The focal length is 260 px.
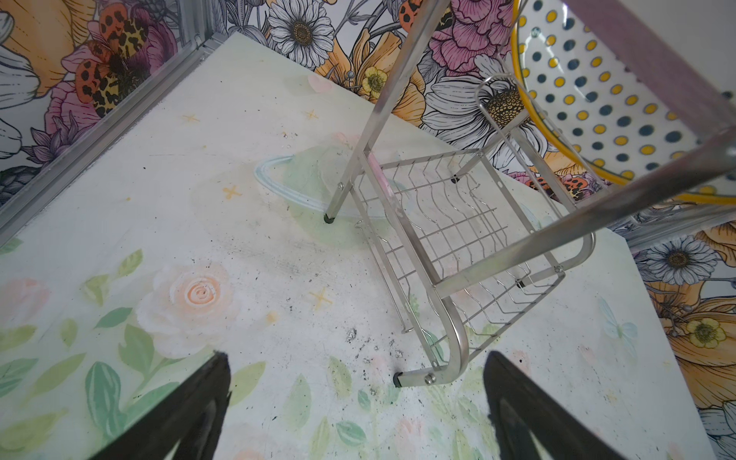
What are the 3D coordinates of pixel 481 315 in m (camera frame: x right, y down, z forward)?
(0.201, 0.144, 0.423)

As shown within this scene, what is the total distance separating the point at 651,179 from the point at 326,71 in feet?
1.843

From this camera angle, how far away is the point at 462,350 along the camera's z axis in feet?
0.707

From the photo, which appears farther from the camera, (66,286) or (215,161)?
(215,161)

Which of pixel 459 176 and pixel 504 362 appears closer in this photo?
pixel 504 362

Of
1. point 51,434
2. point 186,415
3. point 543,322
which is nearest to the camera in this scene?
point 186,415

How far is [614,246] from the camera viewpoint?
68.4cm

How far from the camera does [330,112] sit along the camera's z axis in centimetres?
51.6

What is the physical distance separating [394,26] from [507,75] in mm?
231

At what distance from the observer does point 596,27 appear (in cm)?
11.6

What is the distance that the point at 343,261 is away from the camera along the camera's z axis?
377 mm

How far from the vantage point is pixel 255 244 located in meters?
0.342

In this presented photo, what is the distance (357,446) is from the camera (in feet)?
0.928

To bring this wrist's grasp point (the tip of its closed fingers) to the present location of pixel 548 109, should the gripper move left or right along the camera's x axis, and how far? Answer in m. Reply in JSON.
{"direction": "right", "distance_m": 0.138}

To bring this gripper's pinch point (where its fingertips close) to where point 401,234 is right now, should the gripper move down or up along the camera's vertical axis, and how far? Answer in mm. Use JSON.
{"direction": "up", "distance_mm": 39}

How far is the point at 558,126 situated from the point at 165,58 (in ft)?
2.016

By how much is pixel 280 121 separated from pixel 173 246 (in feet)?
0.846

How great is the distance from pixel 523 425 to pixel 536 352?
1.475ft

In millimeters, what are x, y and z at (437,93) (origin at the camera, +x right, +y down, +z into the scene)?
(165, -252, 544)

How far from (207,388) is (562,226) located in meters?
0.172

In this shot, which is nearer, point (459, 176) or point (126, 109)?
point (126, 109)

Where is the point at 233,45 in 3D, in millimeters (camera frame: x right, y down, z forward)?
(-243, -319, 501)

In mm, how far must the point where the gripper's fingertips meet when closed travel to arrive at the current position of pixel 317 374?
240

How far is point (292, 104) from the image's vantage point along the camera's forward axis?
0.487 metres

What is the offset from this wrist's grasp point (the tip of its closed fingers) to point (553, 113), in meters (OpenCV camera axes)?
(0.141, -0.124, 0.092)

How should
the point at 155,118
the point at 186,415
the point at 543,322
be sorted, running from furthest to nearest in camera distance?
the point at 543,322 > the point at 155,118 > the point at 186,415

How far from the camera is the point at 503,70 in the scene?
48.8 cm
